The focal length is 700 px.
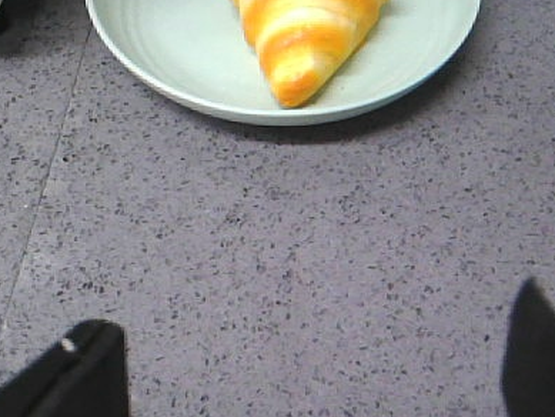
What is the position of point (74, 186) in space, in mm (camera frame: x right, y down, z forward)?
(-89, -10, 312)

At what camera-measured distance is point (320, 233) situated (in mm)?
297

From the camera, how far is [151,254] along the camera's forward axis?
0.29 meters

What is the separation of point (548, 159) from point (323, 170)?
10.3 cm

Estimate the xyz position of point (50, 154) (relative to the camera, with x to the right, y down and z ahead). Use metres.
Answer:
(-0.103, -0.024, 0.322)

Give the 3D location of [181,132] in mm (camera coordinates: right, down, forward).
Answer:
(-45, -36, 328)

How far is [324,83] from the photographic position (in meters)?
0.34

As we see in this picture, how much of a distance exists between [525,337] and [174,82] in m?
0.26

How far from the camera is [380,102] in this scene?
30.3cm

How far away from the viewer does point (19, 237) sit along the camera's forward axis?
0.30 meters

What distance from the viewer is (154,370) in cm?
26.6

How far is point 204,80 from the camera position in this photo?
337 millimetres

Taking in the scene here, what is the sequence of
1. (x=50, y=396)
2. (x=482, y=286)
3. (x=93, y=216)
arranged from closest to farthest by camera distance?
(x=50, y=396)
(x=482, y=286)
(x=93, y=216)

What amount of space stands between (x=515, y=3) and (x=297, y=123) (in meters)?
0.16

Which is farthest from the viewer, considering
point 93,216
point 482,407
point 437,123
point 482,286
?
point 437,123

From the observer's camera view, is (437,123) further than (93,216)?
Yes

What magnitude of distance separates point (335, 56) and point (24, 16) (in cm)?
17.0

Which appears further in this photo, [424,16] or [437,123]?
[424,16]

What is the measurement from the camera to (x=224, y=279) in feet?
0.94

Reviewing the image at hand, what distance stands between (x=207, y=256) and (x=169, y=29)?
13.2 cm

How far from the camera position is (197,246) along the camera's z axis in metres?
0.29

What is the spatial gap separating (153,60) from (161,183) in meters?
0.07

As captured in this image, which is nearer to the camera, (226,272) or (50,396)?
(50,396)
